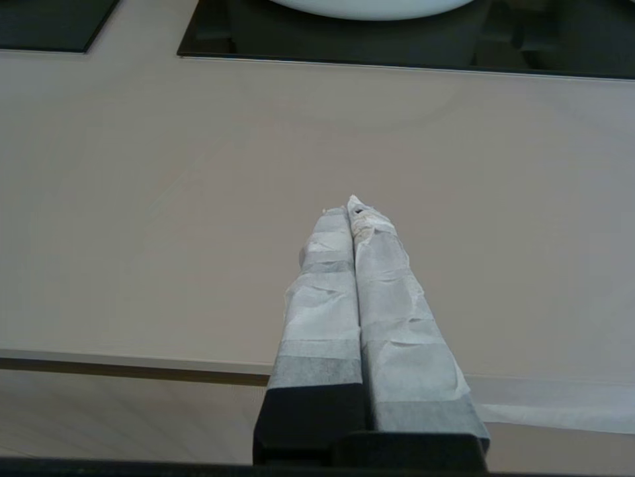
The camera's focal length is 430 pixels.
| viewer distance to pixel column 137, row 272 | 25 cm. |
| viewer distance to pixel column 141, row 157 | 30 cm. |
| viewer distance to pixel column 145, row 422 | 22 cm. |
